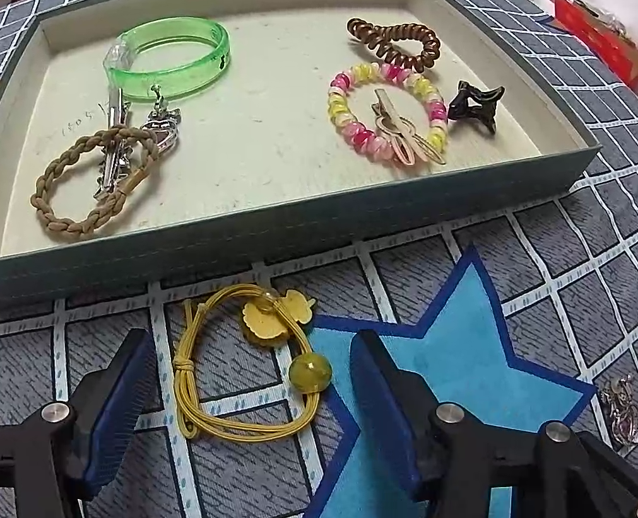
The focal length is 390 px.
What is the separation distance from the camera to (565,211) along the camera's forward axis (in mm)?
175

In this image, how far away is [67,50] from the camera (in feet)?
0.66

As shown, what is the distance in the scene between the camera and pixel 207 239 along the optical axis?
0.12 m

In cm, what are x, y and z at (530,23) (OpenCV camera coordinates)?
(23.3, -23.4, 30.7)

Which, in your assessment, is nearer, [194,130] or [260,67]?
[194,130]

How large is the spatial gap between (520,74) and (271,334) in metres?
0.20

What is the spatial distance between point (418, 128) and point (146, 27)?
0.567 feet

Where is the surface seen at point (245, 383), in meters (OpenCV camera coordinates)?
(-0.022, 0.040, 0.119)

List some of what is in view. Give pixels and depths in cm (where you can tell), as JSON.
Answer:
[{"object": "grey-green tray", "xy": [121, 259], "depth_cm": 10.9}, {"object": "brown coil tie", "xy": [399, 41]}, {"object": "braided tan band", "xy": [89, 189]}, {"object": "pink-yellow bead bracelet", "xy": [378, 148]}, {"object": "yellow hair tie", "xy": [247, 366]}, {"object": "green bangle", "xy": [171, 57]}]

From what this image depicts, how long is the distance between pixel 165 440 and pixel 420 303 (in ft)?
0.33

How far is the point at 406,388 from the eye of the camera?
93 mm

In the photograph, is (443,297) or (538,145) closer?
(443,297)

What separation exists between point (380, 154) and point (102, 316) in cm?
13.1

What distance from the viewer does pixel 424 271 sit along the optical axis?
147mm

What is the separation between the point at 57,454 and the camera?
0.184 feet

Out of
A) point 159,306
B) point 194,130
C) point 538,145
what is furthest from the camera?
point 538,145

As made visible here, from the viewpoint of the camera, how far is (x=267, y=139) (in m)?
0.17

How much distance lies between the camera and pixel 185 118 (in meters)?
0.17
